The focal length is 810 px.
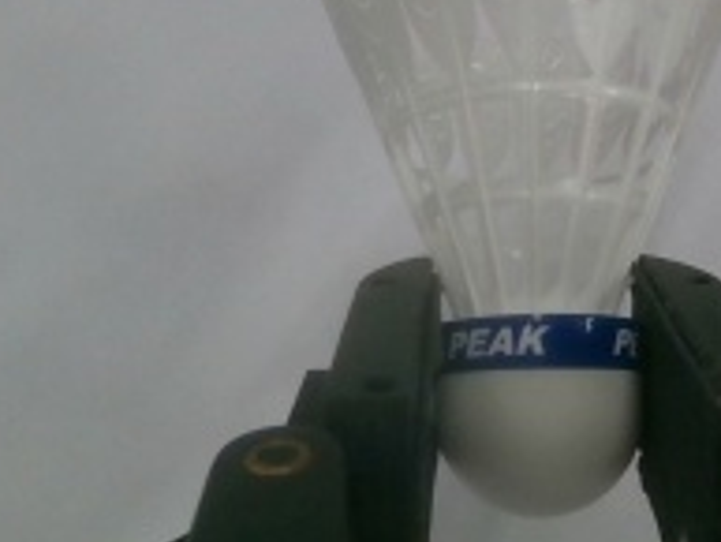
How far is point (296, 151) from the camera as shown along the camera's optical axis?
199mm

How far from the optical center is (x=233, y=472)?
0.07m

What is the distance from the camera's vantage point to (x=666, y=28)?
0.07 metres

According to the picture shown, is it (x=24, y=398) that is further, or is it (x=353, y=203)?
(x=353, y=203)

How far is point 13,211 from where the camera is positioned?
7.26 inches

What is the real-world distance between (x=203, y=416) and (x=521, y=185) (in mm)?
117

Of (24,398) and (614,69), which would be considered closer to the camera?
(614,69)

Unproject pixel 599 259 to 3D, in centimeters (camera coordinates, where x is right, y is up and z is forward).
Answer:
(2.3, 0.1, 7.6)

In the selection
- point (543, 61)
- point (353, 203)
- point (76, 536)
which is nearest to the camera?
point (543, 61)

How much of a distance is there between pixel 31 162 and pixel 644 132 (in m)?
0.15

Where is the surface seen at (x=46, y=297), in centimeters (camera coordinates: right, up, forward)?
(-6.5, -0.6, 17.8)

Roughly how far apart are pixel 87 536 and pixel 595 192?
0.13 metres

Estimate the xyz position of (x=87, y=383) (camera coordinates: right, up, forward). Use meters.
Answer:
(-0.055, -0.023, 0.173)

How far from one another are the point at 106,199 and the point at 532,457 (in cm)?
13.6

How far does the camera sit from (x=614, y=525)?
175mm

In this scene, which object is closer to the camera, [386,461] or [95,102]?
[386,461]

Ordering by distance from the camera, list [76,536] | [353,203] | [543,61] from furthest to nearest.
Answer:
[353,203], [76,536], [543,61]

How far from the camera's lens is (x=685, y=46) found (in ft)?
0.24

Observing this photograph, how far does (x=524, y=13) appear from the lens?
6.9 cm

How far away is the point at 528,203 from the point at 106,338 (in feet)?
0.41

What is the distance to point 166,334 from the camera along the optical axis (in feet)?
0.59

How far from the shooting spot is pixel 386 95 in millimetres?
77

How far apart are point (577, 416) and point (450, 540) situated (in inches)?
4.03
